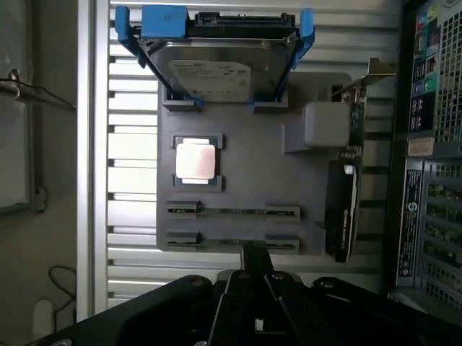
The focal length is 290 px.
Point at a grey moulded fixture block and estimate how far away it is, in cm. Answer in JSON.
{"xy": [321, 127], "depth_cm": 18.1}
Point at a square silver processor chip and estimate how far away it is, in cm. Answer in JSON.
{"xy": [195, 158], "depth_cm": 30.9}
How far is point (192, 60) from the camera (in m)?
0.196
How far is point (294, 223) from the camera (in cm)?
32.3
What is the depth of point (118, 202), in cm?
33.7
